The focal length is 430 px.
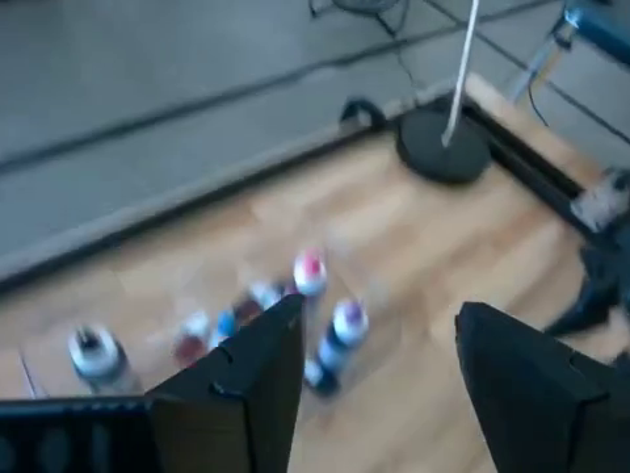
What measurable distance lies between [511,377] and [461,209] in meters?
0.692

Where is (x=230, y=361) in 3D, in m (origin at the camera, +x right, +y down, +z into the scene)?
(-0.014, 0.020, 0.070)

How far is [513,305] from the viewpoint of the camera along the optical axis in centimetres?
61.2

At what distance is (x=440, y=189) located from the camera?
0.751 m

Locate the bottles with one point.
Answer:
(309, 273)

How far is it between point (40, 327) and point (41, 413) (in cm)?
50.1

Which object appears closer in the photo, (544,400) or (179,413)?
(179,413)

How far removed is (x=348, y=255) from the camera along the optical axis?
60.7 centimetres

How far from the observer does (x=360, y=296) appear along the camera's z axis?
56.5cm

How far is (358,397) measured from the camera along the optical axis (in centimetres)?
47.6

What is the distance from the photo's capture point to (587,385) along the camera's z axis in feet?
0.199

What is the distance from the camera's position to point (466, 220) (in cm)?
71.3

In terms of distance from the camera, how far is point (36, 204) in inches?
63.78

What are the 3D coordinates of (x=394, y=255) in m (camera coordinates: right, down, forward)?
(0.119, 0.028, 0.626)

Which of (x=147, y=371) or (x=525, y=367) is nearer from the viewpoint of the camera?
(x=525, y=367)

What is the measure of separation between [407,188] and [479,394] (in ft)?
2.191

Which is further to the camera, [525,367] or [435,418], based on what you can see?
[435,418]

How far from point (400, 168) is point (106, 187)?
4.498 feet
